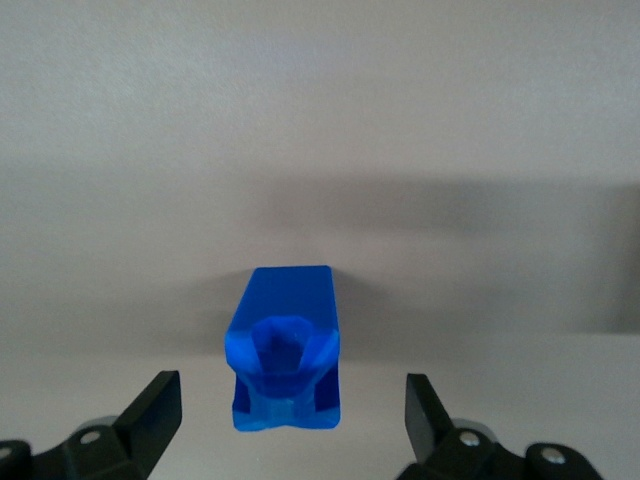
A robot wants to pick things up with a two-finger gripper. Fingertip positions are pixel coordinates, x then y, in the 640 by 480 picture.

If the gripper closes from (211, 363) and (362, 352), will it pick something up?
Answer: Yes

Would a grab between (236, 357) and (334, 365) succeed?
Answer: No

